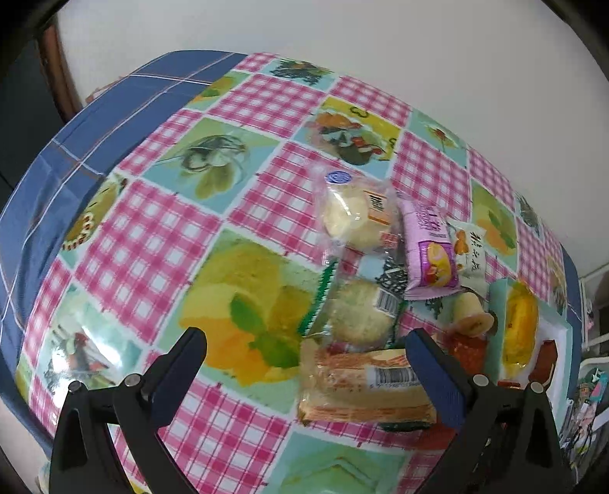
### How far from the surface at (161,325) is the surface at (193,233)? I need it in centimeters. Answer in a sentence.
The segment joining the surface at (193,233) and the surface at (161,325) has a length of 8.4 centimeters.

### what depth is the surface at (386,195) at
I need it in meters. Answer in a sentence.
The surface at (386,195) sits 0.191 meters from the camera.

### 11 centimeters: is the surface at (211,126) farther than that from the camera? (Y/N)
Y

